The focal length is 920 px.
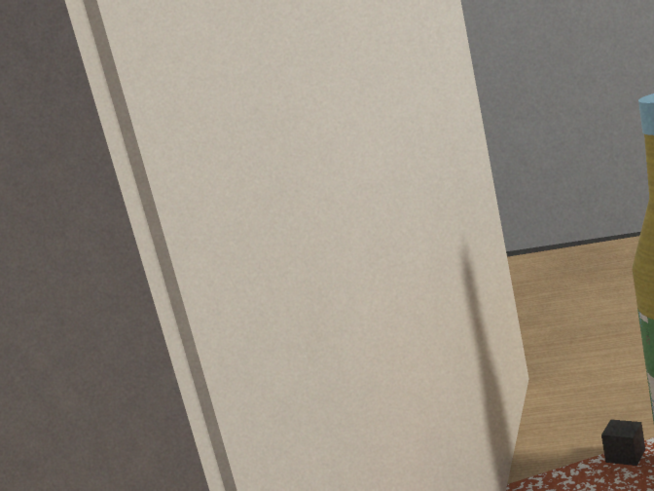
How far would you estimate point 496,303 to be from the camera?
628mm

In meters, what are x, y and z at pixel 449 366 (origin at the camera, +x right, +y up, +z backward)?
(0.064, -0.063, -0.478)

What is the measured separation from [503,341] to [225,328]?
1.368ft

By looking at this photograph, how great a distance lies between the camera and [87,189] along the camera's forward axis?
217 mm

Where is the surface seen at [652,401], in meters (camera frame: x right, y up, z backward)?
(0.187, -0.090, -0.525)

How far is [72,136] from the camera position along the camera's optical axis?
21.4 cm

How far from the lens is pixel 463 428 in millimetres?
492

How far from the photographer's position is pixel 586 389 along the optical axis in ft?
2.239

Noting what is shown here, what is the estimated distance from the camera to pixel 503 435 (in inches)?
23.36

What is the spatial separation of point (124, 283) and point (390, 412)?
7.10 inches

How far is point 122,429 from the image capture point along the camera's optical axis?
0.238m

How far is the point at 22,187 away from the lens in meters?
0.222

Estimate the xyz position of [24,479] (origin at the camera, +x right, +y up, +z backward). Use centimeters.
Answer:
(-8.4, -6.5, -25.4)

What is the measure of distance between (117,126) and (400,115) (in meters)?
0.249

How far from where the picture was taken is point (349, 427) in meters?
0.328
